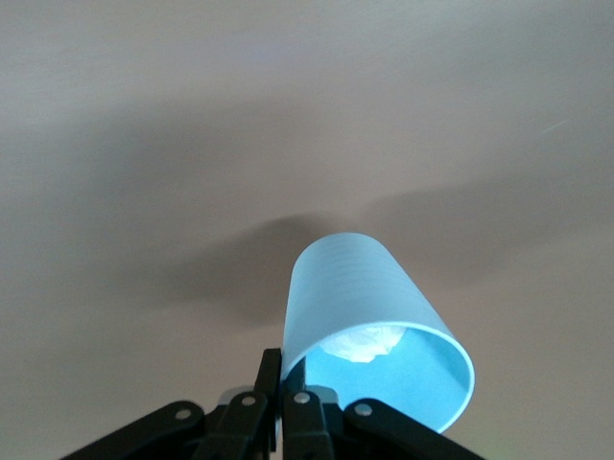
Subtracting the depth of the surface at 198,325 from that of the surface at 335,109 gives -6cm.
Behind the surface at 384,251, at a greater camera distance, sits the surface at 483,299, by 11cm.
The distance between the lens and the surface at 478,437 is 36cm.
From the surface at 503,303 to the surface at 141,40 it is 31cm.
